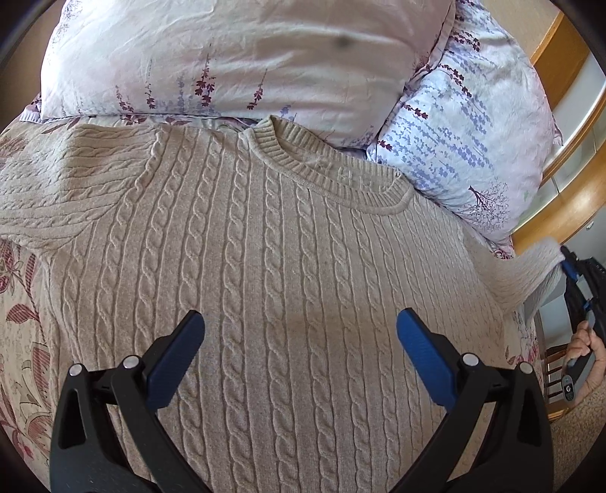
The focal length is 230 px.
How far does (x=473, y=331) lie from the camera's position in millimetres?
202

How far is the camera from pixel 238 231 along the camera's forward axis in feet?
0.535

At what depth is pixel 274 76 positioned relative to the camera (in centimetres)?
17.6

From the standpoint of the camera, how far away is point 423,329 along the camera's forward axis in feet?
0.267

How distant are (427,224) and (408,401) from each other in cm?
21.2

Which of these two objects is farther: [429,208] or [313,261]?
[429,208]

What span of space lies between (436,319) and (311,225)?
15.0 centimetres

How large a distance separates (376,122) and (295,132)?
0.348ft

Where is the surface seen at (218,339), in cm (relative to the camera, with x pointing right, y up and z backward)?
(-4.7, -5.2, -11.9)

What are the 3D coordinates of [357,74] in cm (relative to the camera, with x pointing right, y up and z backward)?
(6.0, 18.4, -19.3)

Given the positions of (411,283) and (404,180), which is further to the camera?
(404,180)

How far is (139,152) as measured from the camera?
6.17 inches

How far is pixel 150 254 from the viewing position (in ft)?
0.416

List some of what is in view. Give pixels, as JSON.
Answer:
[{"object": "beige cable-knit sweater", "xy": [273, 273]}, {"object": "flowered bedspread", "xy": [23, 341]}]

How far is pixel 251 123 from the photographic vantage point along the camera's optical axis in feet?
0.797

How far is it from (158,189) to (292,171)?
0.405 feet

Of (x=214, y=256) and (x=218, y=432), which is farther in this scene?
(x=214, y=256)

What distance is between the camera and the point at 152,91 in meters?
0.157
